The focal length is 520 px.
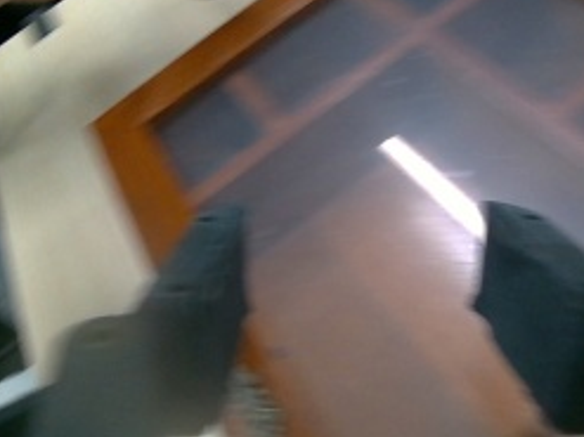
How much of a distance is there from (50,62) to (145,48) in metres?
0.087

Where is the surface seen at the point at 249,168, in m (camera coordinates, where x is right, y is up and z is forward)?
(-0.021, 0.025, 0.256)

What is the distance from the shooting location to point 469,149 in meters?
0.216

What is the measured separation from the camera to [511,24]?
240 mm

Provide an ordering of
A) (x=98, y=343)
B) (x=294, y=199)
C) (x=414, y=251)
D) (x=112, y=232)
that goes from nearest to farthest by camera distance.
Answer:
(x=98, y=343), (x=414, y=251), (x=294, y=199), (x=112, y=232)

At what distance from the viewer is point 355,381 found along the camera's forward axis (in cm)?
18.6

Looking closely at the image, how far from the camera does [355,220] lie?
0.219m

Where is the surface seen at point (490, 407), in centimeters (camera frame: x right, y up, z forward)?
(6.5, -6.2, 16.5)

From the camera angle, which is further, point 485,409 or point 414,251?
point 414,251

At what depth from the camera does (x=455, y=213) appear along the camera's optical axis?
204 millimetres

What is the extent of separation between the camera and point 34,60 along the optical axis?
1.294ft

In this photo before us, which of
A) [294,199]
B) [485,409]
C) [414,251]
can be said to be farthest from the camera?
[294,199]

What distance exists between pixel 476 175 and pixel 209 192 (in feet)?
0.418

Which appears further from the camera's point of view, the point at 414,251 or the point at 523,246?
the point at 414,251

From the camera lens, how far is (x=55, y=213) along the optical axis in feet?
0.976

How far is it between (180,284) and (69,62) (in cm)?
35.2

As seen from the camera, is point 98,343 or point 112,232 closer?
point 98,343

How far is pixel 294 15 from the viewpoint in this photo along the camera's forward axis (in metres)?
0.304

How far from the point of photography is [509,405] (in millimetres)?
163

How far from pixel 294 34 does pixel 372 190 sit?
0.404ft

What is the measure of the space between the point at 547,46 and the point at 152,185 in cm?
20.6

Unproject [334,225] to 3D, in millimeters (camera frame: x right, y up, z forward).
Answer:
(19, -3, 222)

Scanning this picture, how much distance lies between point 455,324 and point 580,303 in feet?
0.389
